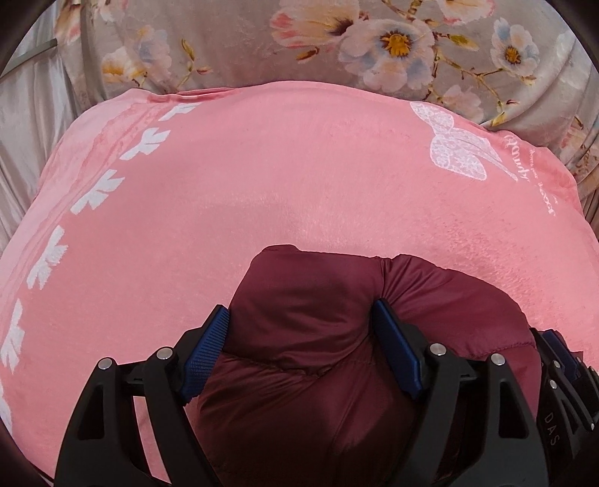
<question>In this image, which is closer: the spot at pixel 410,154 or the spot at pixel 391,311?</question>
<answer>spot at pixel 391,311</answer>
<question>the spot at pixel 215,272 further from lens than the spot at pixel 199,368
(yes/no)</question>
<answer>Yes.</answer>
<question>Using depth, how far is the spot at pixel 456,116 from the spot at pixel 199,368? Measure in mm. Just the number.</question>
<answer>632</answer>
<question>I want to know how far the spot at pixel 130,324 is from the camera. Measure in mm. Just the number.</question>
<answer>146</answer>
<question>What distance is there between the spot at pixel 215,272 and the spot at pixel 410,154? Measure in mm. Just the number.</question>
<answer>293</answer>
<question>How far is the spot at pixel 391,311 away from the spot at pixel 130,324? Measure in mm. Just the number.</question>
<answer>194</answer>
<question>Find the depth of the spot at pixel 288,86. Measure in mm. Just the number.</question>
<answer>419</answer>
